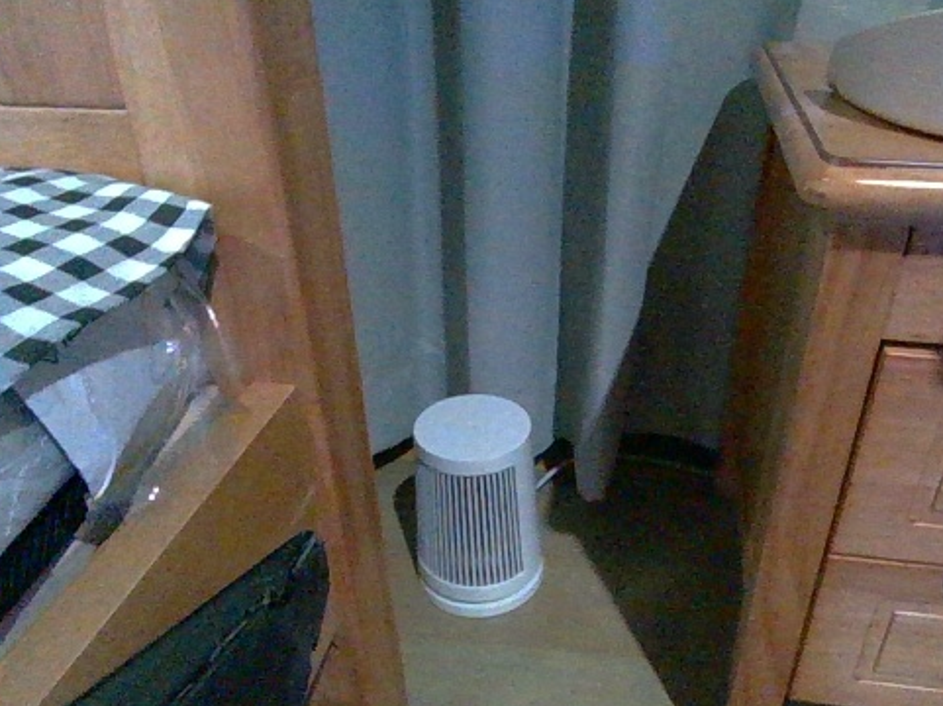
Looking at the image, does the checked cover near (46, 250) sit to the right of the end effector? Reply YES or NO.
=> NO
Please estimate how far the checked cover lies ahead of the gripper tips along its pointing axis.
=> 169 mm
